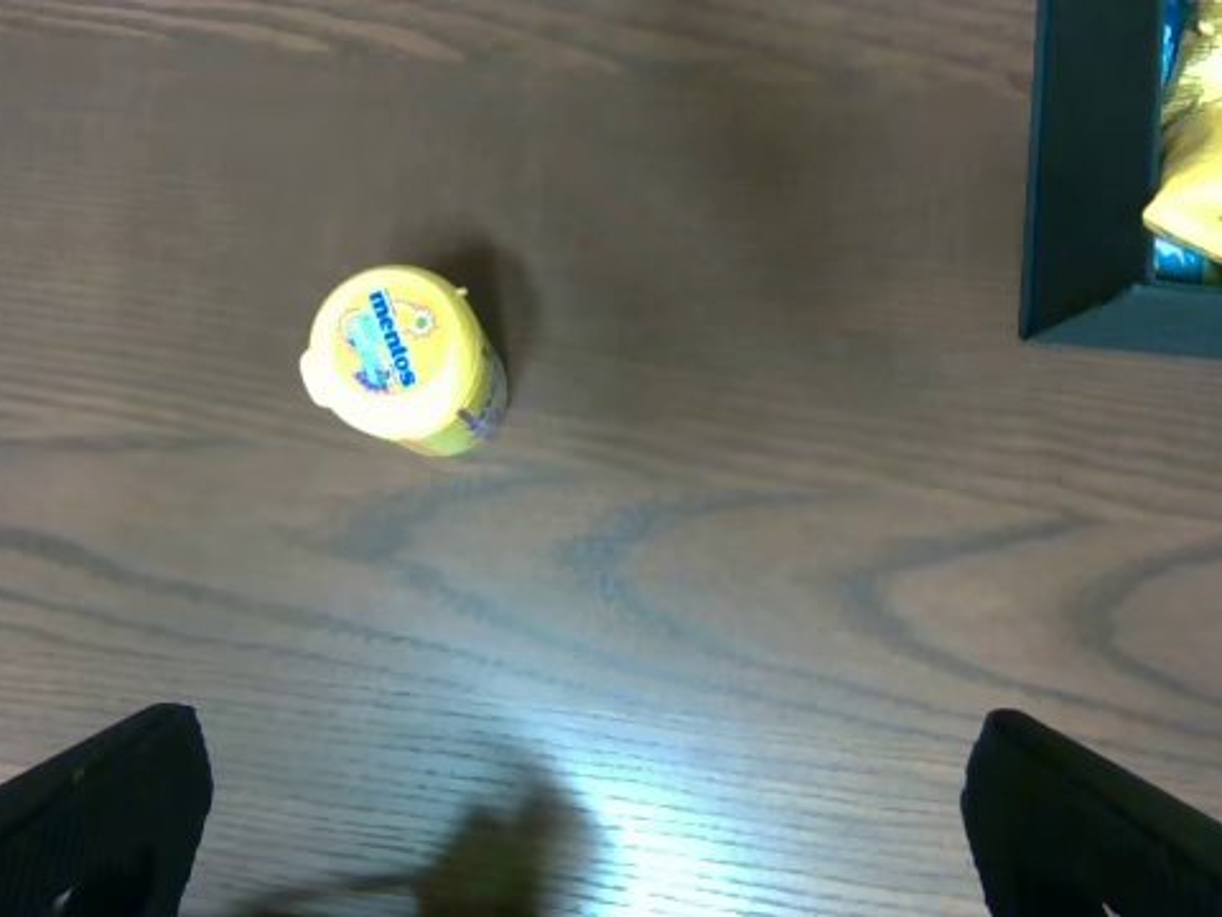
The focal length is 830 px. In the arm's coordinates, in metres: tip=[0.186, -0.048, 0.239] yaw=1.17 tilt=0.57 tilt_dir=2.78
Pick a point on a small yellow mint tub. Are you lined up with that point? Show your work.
Small yellow mint tub: pixel (400, 360)
Spot straight below the gripper: (589, 609)
Gap right in the image ≈ -0.060 m
Gap up in the image ≈ 0.083 m
Image right, in the arm's axes = (cos(yaw), sin(yaw)) = (cos(1.17), sin(1.17)) = (0.390, 0.921)
Image up, in the arm's axes = (-sin(yaw), cos(yaw)) = (-0.921, 0.390)
Move = gap right · image right + gap up · image up = -0.060 · (0.390, 0.921) + 0.083 · (-0.921, 0.390) = (-0.100, -0.023) m
Goal = tip + move = (0.186, -0.048) + (-0.100, -0.023) = (0.086, -0.071) m
Length of the move = √((-0.100)² + (-0.023)²) = 0.103 m
Lined up (within 0.02 m)? 0.103 ≥ 0.02, so no
